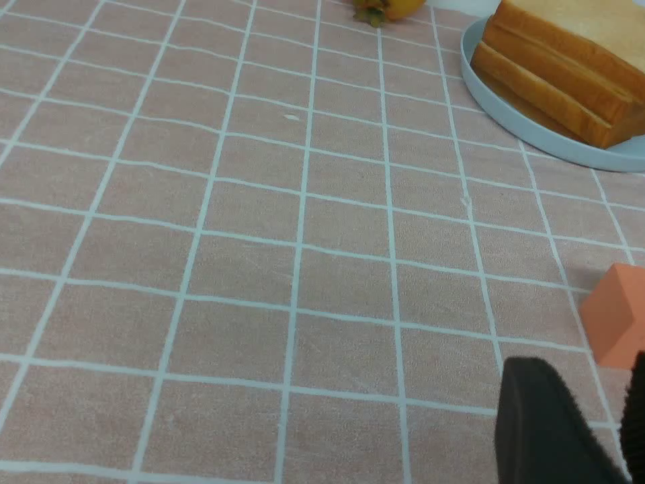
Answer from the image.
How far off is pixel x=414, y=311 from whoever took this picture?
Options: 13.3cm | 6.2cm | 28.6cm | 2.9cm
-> 28.6cm
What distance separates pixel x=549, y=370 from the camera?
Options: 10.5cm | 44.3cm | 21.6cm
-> 10.5cm
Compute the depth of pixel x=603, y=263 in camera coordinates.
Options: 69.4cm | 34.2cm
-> 34.2cm
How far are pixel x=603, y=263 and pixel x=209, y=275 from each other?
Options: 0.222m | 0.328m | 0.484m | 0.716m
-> 0.222m
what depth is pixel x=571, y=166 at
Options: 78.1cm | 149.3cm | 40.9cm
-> 40.9cm
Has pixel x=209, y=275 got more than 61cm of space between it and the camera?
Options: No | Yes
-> No
